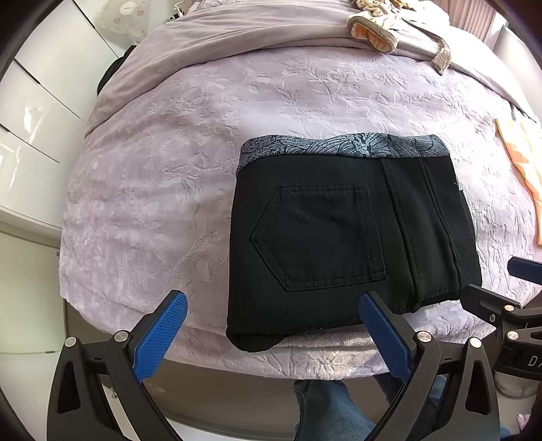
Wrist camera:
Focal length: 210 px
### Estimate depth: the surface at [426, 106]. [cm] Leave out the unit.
21.9

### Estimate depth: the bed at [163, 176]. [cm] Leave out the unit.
25.3

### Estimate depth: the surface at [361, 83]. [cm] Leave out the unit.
23.9

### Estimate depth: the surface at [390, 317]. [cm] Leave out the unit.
7.6

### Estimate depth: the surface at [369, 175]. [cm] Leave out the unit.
16.4

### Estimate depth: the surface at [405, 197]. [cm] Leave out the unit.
15.0

